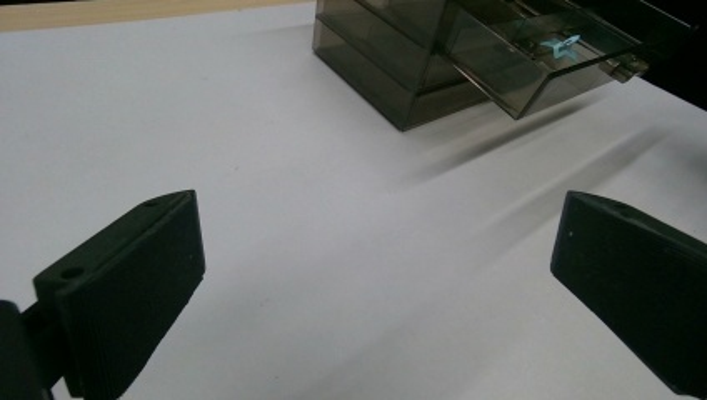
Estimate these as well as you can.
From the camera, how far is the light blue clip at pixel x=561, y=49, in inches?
From the lens, the light blue clip at pixel x=561, y=49 is about 10.7 inches away.
